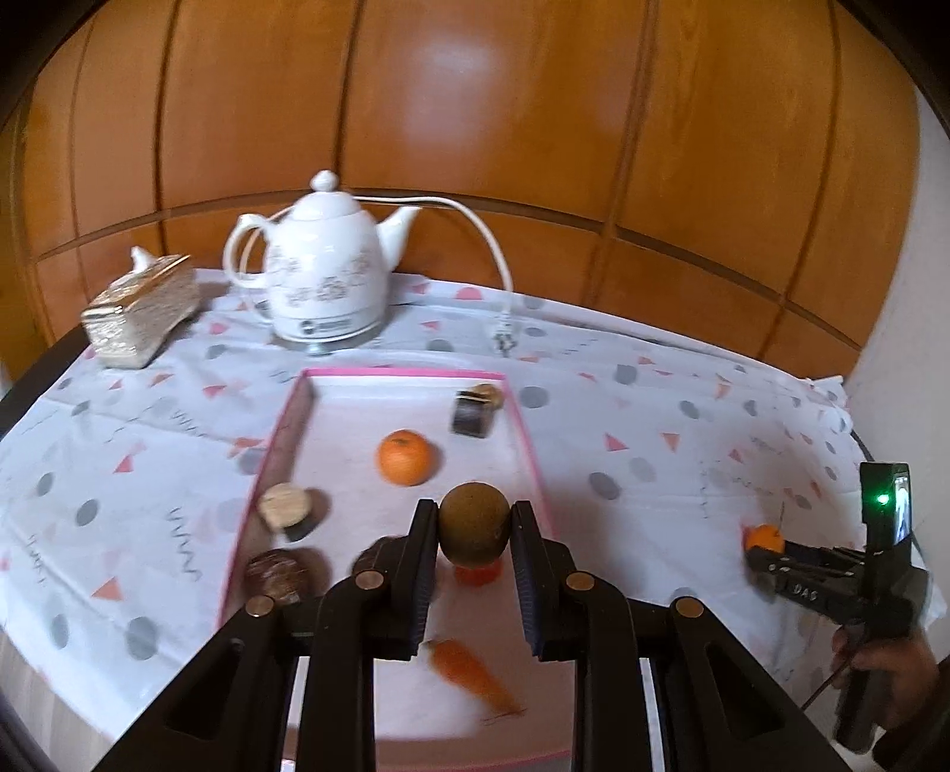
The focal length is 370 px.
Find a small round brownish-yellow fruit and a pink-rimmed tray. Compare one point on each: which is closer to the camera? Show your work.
Small round brownish-yellow fruit: at (473, 510), depth ≈ 10.7 cm
Pink-rimmed tray: at (338, 414), depth ≈ 30.7 cm
Comparison: 10.7 < 30.7
Closer: small round brownish-yellow fruit
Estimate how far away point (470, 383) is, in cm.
33.6
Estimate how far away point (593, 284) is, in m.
0.501
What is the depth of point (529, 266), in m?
0.489
